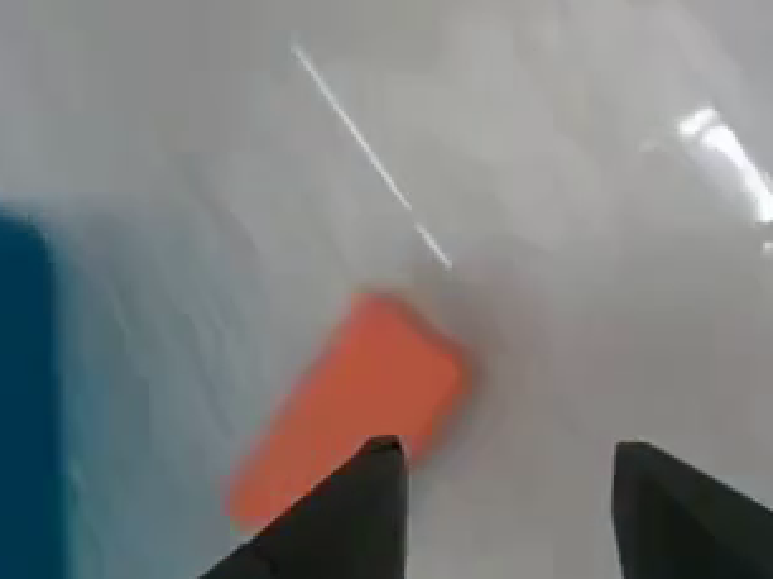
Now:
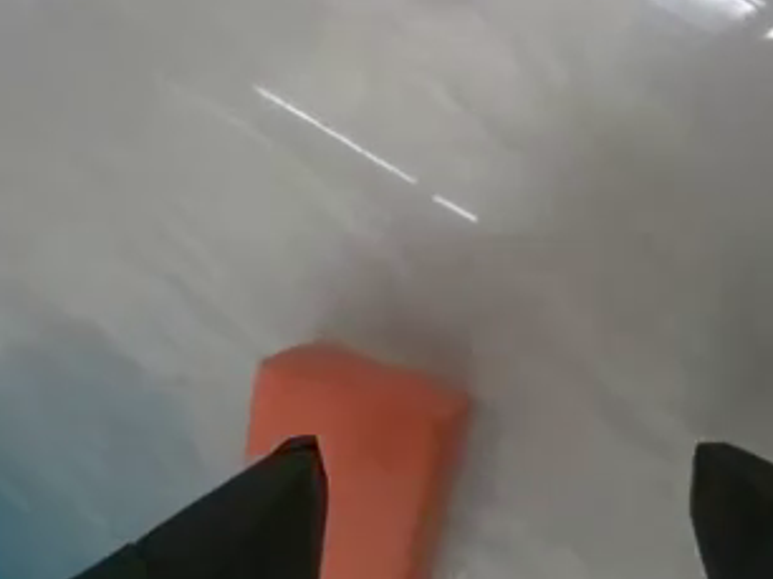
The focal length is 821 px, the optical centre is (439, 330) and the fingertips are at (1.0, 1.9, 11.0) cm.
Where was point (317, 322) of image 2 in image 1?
[399, 273]
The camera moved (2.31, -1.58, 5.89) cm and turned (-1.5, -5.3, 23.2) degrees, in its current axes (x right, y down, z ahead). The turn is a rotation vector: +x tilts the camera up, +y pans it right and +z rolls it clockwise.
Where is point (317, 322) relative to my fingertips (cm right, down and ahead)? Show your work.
Same point in image 1: (399, 273)
Lens distortion: small
With the camera's turn undone = (399, 273) rotated by (1.5, 5.3, -23.2) degrees = (449, 257)
Disparity in x = 449 − 317 = 132 px
Pixels from centre = 449 − 439 = 10 px
Depth = (focal length × move right − pixels from centre × move ahead) ÷ disparity = (821 × 2.31 − 10 × 5.89) ÷ 132 = (1896.51 − 58.9) ÷ 132 = 1837.61 ÷ 132 = 13.9 cm
Right of the camera = (x − centre x) × depth ÷ focal length = (317 − 439) × 13.9 ÷ 821 = -2.1 cm
Down from the camera = (y − centre y) × depth ÷ focal length = (322 − 330) × 13.9 ÷ 821 = -0.1 cm
Offset = (right, down, depth) − fingertips = (-2.1, -0.1, 13.9) − (1.0, 1.9, 11.0) = (-3.1, -2.0, 2.9) cm
Would closing now pinch that exact spot? no
